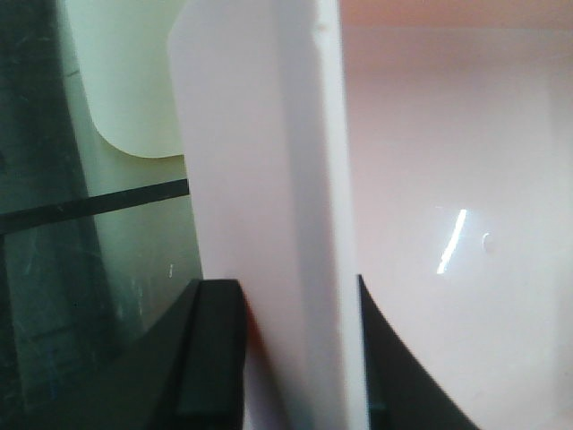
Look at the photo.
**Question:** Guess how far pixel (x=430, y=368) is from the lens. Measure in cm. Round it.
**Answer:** 20

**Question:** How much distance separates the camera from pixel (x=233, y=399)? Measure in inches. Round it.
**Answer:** 3

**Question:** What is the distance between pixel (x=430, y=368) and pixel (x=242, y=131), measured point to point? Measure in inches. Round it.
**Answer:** 6

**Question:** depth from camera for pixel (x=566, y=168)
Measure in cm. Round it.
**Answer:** 24

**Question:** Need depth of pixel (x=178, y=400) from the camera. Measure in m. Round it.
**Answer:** 0.07

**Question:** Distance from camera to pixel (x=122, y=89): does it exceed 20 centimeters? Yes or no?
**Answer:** yes

